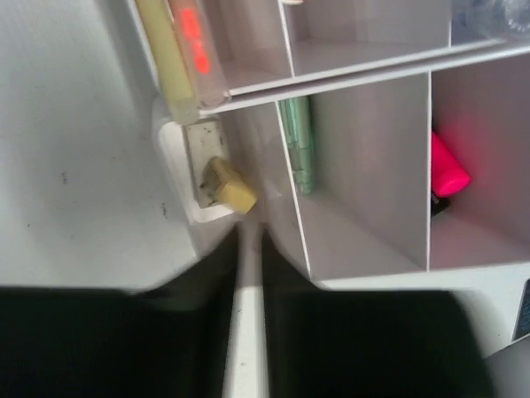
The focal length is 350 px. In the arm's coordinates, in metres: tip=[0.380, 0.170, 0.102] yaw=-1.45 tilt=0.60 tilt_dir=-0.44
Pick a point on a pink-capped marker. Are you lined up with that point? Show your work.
Pink-capped marker: at (450, 178)
Where the gripper would land, going straight down: (230, 199)
Offset right in the image ≈ 0.100 m
Offset up in the image ≈ 0.014 m
Image right, in the arm's axes = (cos(yaw), sin(yaw)) = (cos(-1.45), sin(-1.45)) = (0.121, -0.993)
Image up, in the arm's axes = (-sin(yaw), cos(yaw)) = (0.993, 0.121)
Move = offset right × image right + offset up × image up = 0.100 × (0.121, -0.993) + 0.014 × (0.993, 0.121) = (0.026, -0.098) m
Target = tip + move = (0.380, 0.170) + (0.026, -0.098) = (0.406, 0.072) m
Distance to move = √(0.026² + (-0.098)²) = 0.101 m
Lined up (within 0.02 m)? 0.101 ≥ 0.02, so no
